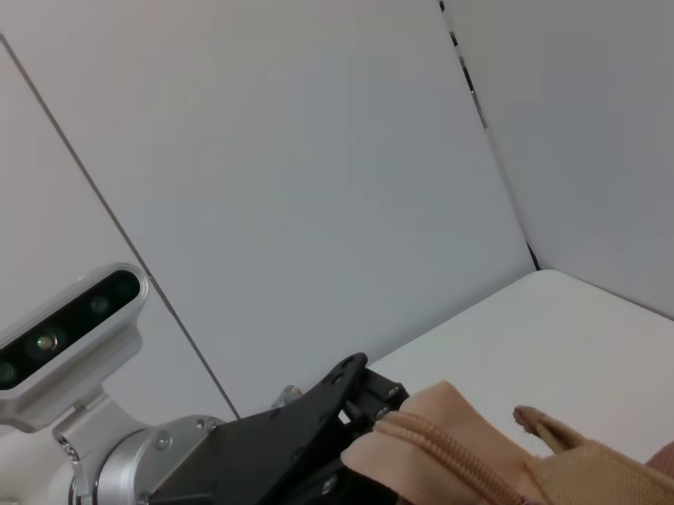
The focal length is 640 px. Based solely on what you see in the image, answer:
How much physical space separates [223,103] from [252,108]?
1.13 inches

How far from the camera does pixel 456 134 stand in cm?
71.9

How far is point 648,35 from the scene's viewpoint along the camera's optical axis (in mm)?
458

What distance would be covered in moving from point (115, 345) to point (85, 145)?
382 millimetres

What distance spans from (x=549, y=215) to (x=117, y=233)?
1.500 feet

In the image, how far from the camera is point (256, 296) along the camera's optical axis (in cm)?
70.7

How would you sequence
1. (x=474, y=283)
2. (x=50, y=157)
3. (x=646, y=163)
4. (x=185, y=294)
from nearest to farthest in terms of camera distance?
(x=646, y=163), (x=50, y=157), (x=185, y=294), (x=474, y=283)

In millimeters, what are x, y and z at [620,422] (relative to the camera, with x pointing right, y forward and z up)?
(217, 506, -133)

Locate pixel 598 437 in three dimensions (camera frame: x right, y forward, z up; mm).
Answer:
(198, 502, -143)

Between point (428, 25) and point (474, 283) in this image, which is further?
point (474, 283)

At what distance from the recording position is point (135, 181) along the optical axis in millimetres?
641

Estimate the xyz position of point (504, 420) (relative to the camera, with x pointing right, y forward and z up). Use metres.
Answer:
(0.141, 0.563, -0.146)

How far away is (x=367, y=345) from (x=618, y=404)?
11.97 inches

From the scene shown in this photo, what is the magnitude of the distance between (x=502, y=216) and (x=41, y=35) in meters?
0.52

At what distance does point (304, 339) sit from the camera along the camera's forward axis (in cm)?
73.5

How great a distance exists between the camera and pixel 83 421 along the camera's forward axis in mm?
282

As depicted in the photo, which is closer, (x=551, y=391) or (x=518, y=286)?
(x=551, y=391)

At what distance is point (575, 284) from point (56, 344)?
58.1 centimetres

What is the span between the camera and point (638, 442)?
482mm

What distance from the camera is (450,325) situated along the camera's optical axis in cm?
74.3

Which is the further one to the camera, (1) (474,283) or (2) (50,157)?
(1) (474,283)

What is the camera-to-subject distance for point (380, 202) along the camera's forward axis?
0.72m

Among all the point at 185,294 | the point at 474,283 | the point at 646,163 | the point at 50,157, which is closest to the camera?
the point at 646,163
